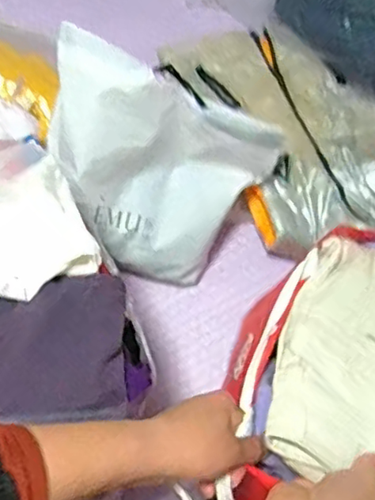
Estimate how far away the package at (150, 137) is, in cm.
80.4
